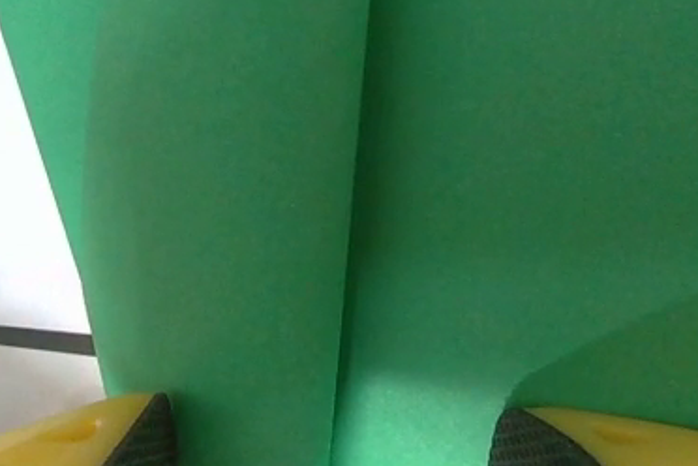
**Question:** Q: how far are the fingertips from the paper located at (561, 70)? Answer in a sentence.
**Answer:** The gap from the gripper tips to the paper located at (561, 70) is around 51 millimeters.

